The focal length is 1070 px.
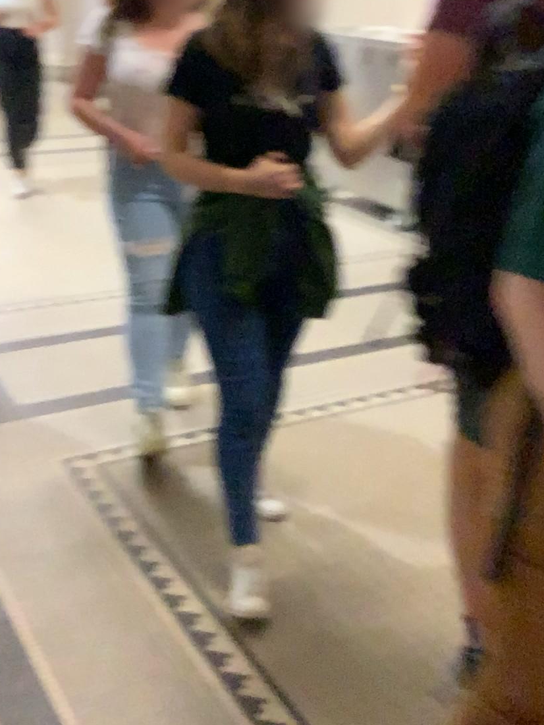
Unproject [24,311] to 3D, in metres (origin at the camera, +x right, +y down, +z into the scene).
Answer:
(-1.00, -0.21, 4.31)

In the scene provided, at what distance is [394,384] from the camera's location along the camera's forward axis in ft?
12.2

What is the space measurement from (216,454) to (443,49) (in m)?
1.19

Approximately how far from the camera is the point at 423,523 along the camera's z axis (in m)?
2.86

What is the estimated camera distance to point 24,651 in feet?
7.63

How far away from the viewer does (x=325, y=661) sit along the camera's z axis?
2307mm

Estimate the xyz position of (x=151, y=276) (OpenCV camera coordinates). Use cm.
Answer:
(-35, -26, 314)

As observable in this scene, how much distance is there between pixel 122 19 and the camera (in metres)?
2.99

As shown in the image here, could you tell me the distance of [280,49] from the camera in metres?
2.26

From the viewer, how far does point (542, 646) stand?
1.38m

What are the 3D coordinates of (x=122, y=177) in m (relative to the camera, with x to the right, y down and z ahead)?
(-0.45, -0.56, 3.21)

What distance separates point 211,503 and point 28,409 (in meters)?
0.88

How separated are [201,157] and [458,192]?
1.14m

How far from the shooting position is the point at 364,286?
190 inches

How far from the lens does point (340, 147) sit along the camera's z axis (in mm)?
2383

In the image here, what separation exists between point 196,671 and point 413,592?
58cm

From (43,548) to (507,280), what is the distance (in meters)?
1.80
